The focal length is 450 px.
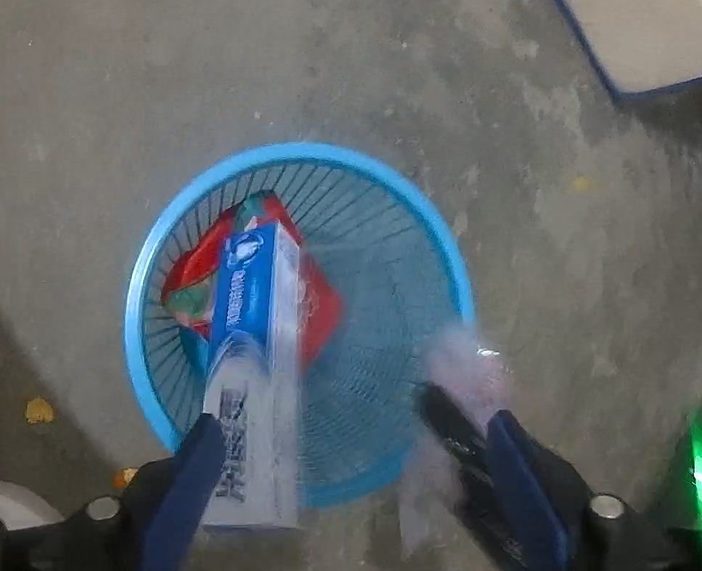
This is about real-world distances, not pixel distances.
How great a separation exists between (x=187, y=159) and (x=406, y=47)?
0.357 m

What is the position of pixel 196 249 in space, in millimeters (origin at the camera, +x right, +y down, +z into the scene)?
(-114, -27, 316)

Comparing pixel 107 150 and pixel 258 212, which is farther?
pixel 107 150

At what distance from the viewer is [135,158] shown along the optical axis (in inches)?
17.51

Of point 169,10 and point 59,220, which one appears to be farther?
point 169,10

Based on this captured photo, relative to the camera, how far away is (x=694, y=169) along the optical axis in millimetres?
976

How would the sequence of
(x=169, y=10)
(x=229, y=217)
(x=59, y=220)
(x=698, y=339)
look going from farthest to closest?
(x=698, y=339)
(x=169, y=10)
(x=59, y=220)
(x=229, y=217)

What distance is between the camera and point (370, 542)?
538 millimetres

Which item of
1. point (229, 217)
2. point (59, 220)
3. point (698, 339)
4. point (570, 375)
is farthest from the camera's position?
point (698, 339)

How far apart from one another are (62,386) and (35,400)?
4.0 centimetres

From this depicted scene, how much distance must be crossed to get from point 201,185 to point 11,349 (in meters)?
0.325

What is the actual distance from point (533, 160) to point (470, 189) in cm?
15.9

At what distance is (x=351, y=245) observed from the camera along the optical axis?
0.393m

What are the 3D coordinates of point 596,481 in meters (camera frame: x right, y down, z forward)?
(0.493, 0.387, 0.735)

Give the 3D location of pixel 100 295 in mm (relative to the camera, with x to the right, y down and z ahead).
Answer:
(-268, 8, 425)

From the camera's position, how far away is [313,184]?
0.337 meters

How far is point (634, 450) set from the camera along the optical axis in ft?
2.615

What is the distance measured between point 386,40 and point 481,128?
0.196 m

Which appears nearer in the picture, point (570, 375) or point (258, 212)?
point (258, 212)

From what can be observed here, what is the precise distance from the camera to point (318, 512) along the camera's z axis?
20.18 inches

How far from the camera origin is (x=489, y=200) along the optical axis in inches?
24.92

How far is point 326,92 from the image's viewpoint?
537 millimetres

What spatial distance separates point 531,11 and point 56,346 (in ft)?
3.148
